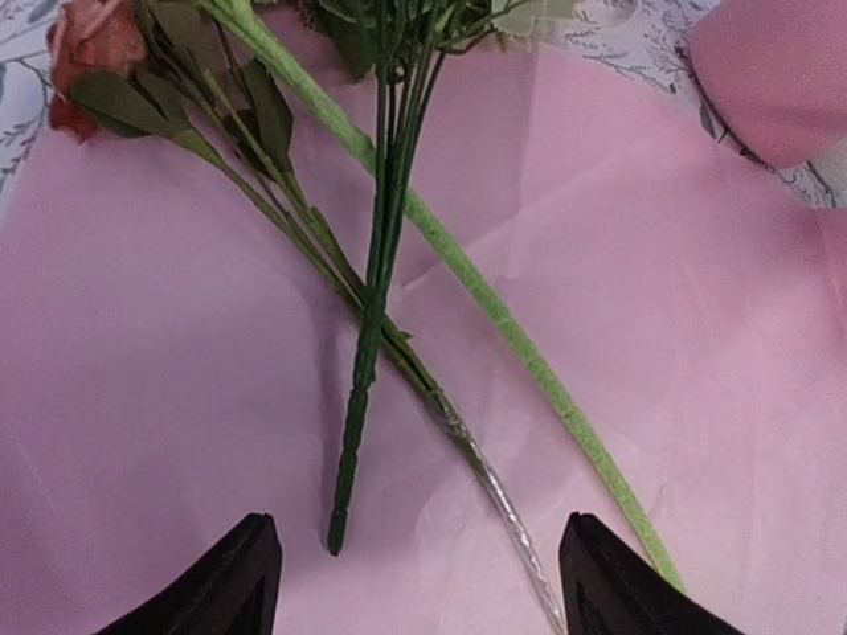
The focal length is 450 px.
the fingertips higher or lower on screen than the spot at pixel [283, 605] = higher
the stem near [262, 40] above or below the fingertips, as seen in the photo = above
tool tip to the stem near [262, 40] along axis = 8.6 cm
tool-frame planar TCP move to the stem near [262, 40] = left: 5.2 cm, then up: 11.4 cm
